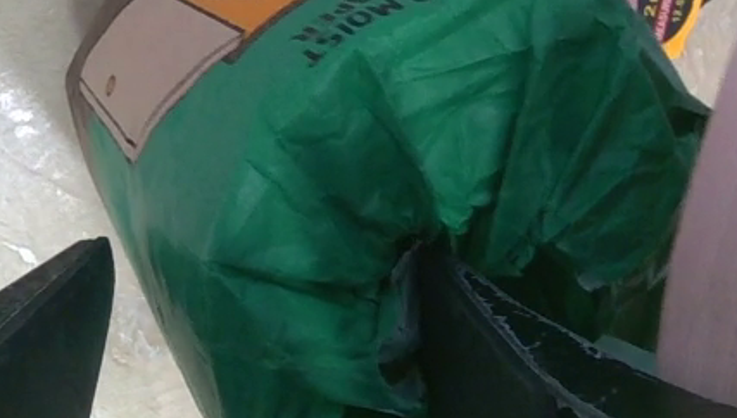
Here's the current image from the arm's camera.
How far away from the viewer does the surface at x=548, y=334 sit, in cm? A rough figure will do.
Its depth is about 10 centimetres.

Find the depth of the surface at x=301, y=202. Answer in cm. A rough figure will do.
The surface at x=301, y=202 sits about 11 centimetres away.

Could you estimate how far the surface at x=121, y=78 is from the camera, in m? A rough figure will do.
About 0.15 metres.

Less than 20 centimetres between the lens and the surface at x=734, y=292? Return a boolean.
True

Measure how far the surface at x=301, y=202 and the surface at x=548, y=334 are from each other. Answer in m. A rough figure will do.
Somewhere around 0.04 metres.

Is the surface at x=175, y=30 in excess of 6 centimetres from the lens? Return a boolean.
True

